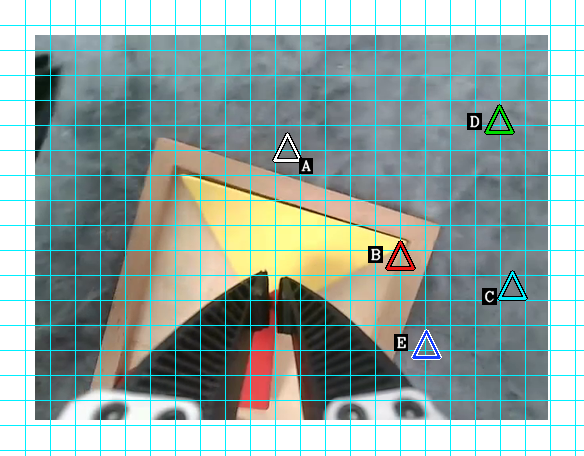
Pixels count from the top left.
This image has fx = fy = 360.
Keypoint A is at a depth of 160mm.
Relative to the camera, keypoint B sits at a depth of 163mm.
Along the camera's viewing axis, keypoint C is 166mm out.
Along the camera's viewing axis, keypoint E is 168mm out.
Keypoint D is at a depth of 159mm.
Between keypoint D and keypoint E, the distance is 105mm.
